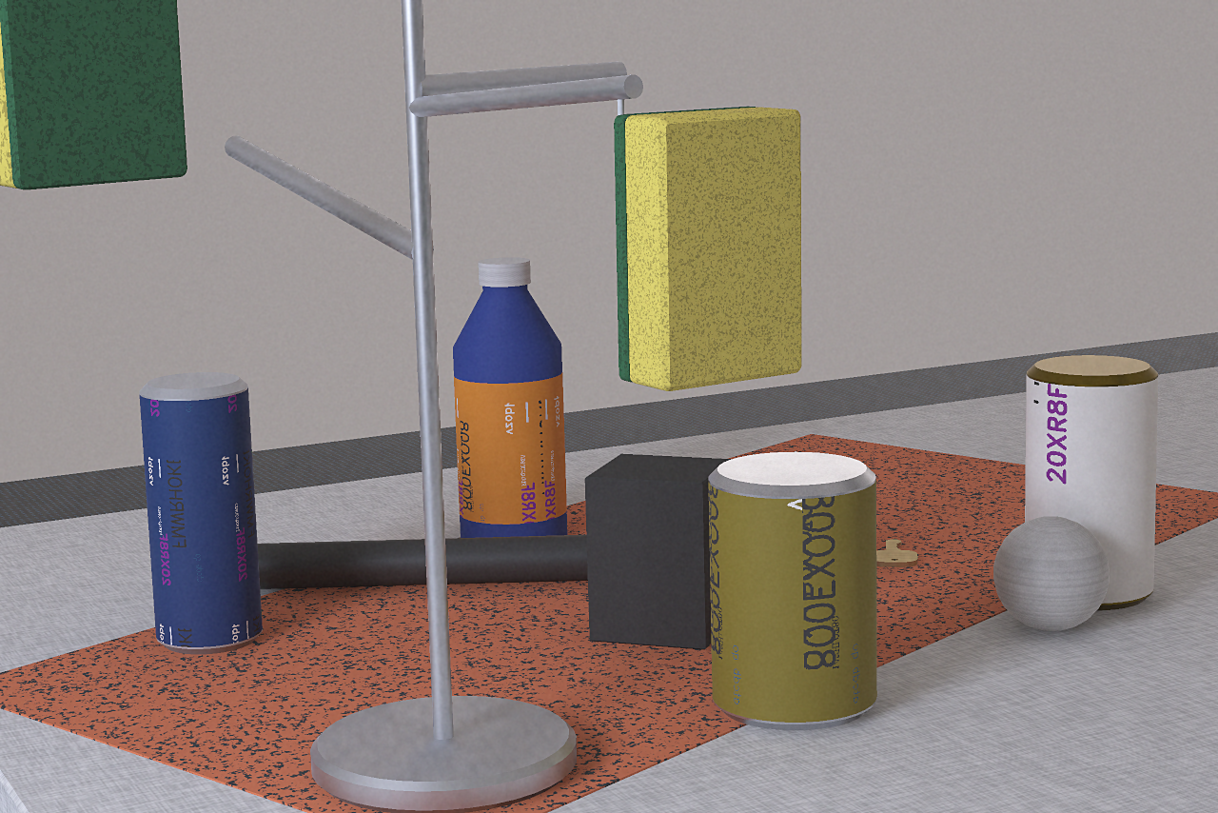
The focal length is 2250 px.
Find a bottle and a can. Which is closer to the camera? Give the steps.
Bottle: at (509, 411), depth ≈ 128.3 cm
Can: at (1097, 460), depth ≈ 112.9 cm
Comparison: 112.9 < 128.3
Closer: can
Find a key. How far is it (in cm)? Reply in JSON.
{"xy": [895, 556], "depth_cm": 125.0}
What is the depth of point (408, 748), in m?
0.934
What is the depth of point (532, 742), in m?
0.938
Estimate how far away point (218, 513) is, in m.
1.101
